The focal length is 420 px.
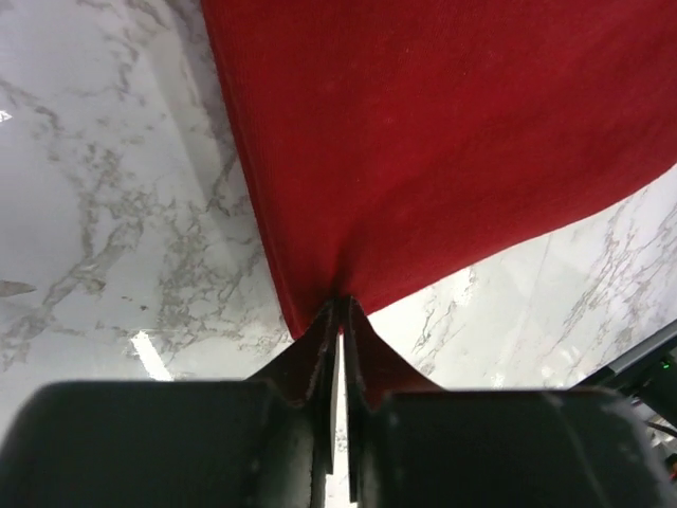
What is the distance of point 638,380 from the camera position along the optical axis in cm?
49.1

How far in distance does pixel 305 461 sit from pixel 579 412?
3.7 centimetres

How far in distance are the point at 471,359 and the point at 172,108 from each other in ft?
0.735

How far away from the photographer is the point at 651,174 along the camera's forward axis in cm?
22.5

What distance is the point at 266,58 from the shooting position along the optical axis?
104 millimetres

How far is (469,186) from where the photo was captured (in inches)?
6.56

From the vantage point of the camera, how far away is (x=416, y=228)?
163 millimetres

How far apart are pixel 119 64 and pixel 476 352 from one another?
0.237 metres

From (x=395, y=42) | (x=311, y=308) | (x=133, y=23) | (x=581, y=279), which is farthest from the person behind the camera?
(x=581, y=279)

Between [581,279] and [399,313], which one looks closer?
[399,313]

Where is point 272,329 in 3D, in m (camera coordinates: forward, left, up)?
(0.159, 0.028, -0.028)

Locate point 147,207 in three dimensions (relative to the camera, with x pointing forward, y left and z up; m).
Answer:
(0.111, 0.053, 0.013)

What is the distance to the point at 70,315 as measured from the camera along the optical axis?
0.117 m

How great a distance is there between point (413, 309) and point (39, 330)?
0.474 feet

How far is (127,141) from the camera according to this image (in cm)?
10.0

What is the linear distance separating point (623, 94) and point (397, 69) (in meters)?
0.123

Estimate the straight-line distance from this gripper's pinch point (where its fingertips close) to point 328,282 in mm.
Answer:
10

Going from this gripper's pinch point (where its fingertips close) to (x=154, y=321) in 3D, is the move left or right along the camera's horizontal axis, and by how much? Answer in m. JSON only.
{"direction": "left", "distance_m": 0.059}

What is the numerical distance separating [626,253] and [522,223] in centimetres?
15.1

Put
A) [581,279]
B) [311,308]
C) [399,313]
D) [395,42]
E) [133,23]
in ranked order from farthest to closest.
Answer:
[581,279], [399,313], [311,308], [395,42], [133,23]

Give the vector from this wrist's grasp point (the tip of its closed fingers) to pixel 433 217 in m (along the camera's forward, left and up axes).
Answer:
(0.016, -0.037, 0.034)

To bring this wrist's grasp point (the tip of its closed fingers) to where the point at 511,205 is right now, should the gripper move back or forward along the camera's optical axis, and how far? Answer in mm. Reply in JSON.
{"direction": "forward", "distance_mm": 35}

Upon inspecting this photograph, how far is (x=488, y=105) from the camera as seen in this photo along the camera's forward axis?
149 millimetres

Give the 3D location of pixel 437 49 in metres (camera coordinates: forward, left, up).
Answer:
(0.125, -0.028, 0.063)

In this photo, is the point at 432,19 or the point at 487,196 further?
the point at 487,196

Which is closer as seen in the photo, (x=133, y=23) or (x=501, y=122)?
(x=133, y=23)

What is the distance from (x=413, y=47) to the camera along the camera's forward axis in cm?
12.1
